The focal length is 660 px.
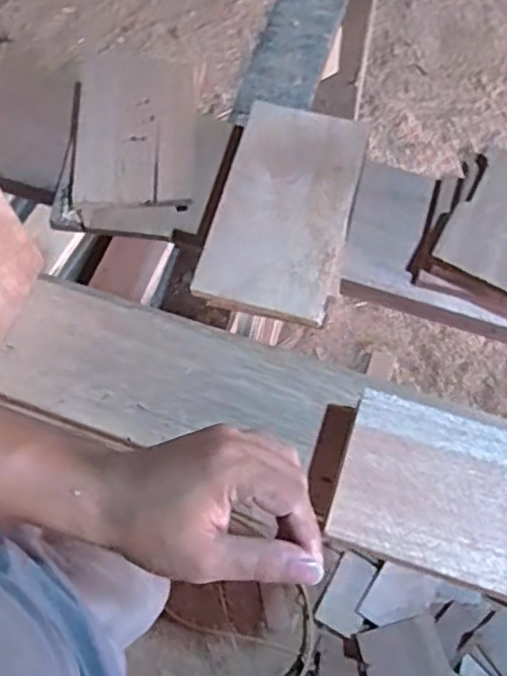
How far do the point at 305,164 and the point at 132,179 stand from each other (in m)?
0.16

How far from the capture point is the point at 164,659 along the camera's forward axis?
123.1cm

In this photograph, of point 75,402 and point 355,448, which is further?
point 75,402

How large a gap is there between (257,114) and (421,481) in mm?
359

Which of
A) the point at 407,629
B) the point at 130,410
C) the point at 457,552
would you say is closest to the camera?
the point at 457,552

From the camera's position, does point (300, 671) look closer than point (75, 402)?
No

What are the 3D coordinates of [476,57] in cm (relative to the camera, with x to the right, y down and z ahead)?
(52.3, -65.9, 153.6)

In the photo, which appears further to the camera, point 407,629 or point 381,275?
point 407,629

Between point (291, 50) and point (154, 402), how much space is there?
420mm

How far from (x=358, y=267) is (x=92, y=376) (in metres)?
0.25

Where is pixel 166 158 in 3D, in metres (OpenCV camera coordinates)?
(-0.080, -0.165, 0.606)

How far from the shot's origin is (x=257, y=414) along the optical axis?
53.7 cm

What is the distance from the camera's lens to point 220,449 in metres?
0.37

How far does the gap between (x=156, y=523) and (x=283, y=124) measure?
1.265 feet

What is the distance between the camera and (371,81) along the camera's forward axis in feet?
5.04

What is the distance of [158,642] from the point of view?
4.080 ft

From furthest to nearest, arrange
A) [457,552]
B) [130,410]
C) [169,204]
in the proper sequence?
[169,204] → [130,410] → [457,552]

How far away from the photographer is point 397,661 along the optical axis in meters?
1.14

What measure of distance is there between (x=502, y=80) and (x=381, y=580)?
113.0cm

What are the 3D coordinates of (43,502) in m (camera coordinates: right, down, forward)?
(-0.115, 0.090, 0.366)

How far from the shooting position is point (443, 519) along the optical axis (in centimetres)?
46.0

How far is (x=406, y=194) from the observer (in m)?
0.61

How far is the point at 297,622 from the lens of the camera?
120.9 cm
